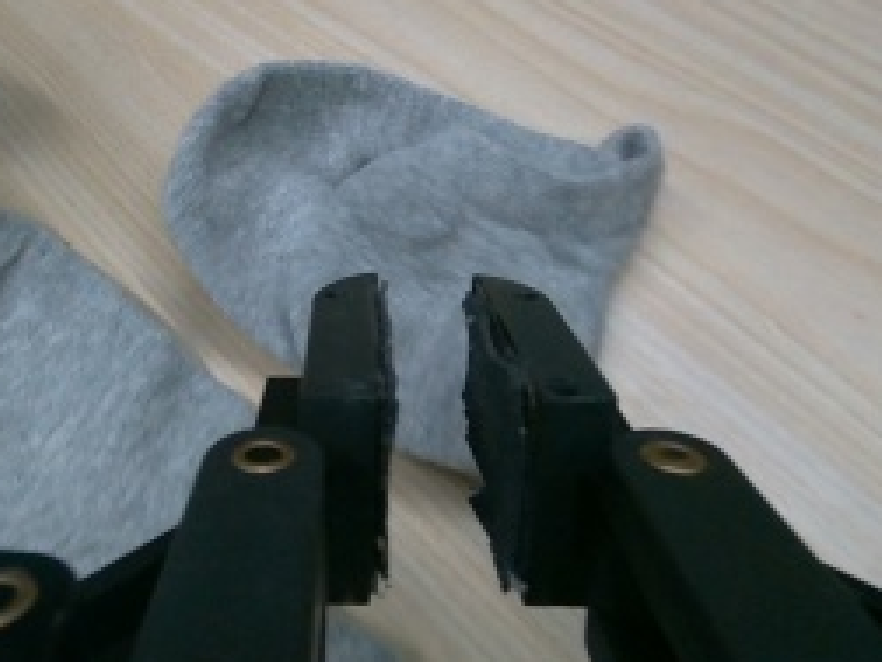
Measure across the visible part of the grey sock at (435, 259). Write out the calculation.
True size ≈ 9.1 cm
Opposite edges: (174, 172), (603, 315)
Apparent size = √((603 − 174)² + (315 − 172)²) = 452 px
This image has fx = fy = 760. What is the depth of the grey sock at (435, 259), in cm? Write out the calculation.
Distance from the camera = focal length × true size / apparent size = 760 × 9.1 / 452 = 15.3 cm
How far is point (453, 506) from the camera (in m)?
0.141
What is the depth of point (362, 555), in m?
0.072
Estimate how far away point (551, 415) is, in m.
0.068
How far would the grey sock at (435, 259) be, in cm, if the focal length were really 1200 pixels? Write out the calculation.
Distance from the camera = focal length × true size / apparent size = 1200 × 9.1 / 452 = 24.2 cm
